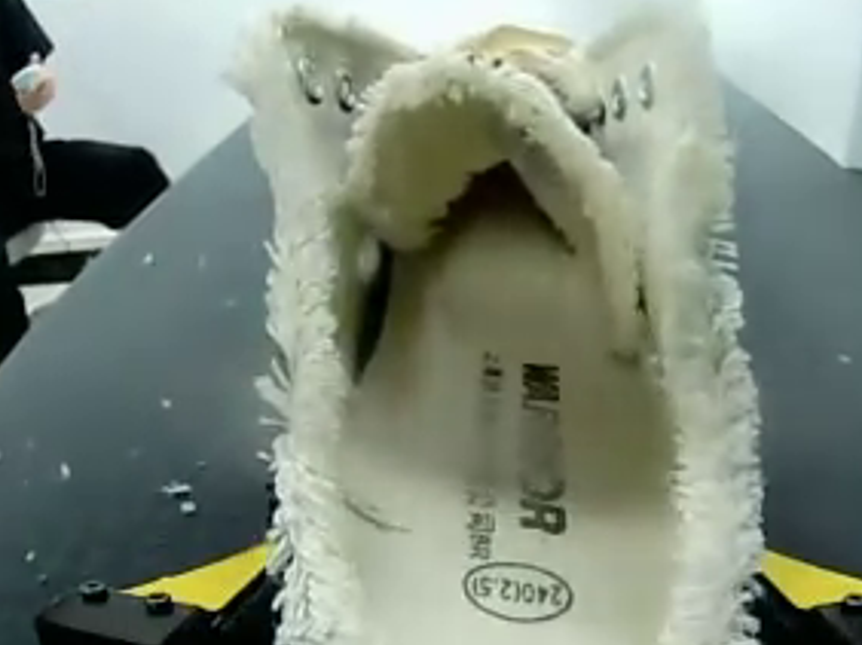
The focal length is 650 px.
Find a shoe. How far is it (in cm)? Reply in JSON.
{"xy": [515, 386], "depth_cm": 13.8}
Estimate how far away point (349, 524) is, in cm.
10.0
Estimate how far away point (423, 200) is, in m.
0.14
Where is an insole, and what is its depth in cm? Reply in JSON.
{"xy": [505, 447], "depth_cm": 12.4}
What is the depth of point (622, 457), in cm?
12.3
